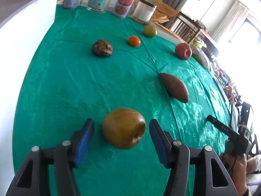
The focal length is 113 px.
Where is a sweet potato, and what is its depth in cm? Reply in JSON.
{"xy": [174, 87], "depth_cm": 21.5}
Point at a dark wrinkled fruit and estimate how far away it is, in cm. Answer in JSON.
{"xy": [102, 47], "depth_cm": 20.1}
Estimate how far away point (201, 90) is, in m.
0.326
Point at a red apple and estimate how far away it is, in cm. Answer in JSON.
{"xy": [183, 51], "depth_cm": 34.8}
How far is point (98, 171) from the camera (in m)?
0.107
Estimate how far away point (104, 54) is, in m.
0.207
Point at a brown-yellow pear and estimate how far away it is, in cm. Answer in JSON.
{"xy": [124, 128], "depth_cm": 10.4}
